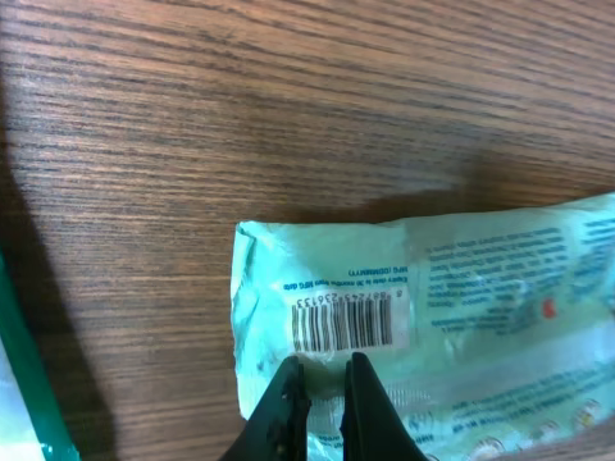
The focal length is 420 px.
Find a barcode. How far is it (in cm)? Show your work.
Pixel: (346, 324)
Endpoints: (291, 327), (392, 318)
Apparent size = √((392 − 291)² + (327 − 318)²) = 101 px
Physical size ≈ 2.3 cm
Depth = focal length × physical size / apparent size = 420 × 2.3 / 101 = 9.6 cm
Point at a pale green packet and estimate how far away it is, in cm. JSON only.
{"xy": [472, 295], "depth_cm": 10.1}
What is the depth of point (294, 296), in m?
0.09
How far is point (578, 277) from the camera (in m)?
0.11
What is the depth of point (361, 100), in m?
0.11
